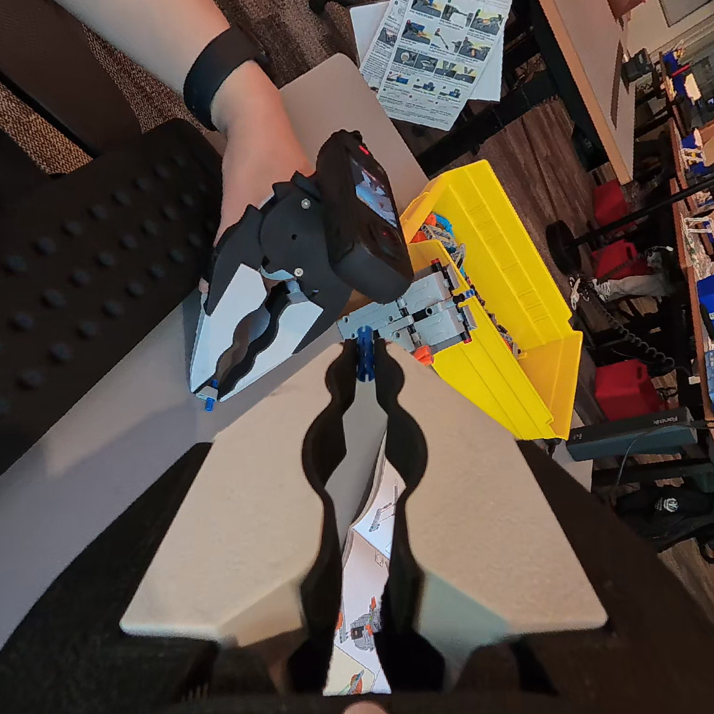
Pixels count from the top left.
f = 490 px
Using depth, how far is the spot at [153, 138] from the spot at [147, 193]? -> 0.052 meters
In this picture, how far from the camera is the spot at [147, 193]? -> 0.355 meters
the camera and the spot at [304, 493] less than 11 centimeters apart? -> yes
